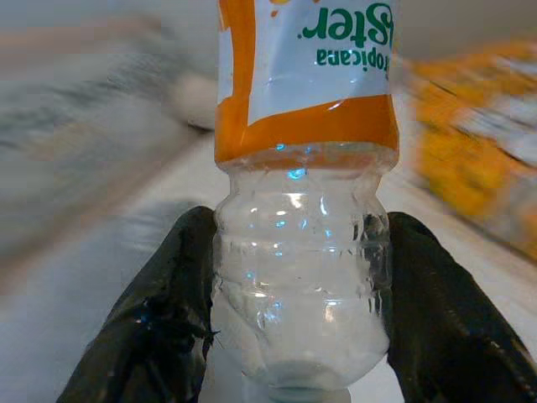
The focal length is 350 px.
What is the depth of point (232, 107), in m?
0.078
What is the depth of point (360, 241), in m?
0.078
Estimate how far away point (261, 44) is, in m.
0.073
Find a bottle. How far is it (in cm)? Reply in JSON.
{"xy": [306, 129], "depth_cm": 7.2}
